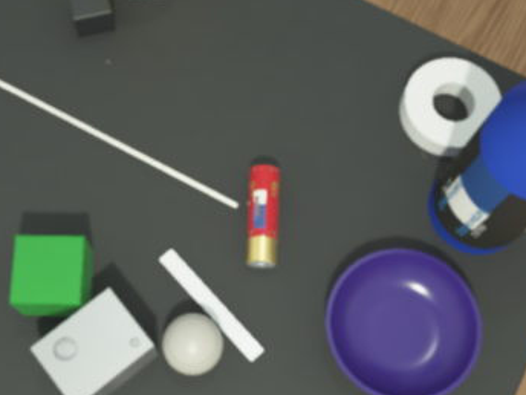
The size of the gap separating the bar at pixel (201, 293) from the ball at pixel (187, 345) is 8 millimeters.
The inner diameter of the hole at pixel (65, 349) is 16 millimeters.
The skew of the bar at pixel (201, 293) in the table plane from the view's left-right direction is 47 degrees.
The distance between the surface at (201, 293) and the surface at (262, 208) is 72 millimeters.
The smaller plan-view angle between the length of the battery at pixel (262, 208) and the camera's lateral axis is 88 degrees.
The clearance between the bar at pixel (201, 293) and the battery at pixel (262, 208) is 32 millimeters.
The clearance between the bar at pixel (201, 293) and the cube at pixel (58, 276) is 47 millimeters.
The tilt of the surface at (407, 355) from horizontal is 0 degrees.
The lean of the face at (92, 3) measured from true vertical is 90 degrees.
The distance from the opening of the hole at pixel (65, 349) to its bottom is 7 millimeters.
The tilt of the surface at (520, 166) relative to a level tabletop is 64 degrees.
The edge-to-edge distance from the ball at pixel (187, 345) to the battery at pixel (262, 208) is 49 millimeters.
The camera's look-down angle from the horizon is 72 degrees.
